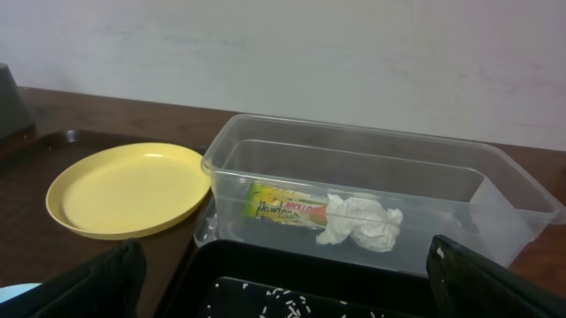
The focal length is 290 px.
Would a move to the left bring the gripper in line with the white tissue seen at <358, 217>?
no
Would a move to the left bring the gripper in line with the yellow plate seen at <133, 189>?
yes
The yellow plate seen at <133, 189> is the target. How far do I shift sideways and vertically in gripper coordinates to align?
7.5 in to the left, 4.6 in down
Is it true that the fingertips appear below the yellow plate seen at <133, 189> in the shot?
yes
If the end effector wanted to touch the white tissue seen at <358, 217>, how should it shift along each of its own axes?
2.7 in to the right, 3.3 in down, 5.5 in forward
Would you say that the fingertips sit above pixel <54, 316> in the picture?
yes
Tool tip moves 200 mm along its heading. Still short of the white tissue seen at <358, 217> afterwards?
no
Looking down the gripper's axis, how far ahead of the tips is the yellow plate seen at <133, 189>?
approx. 9.6 in
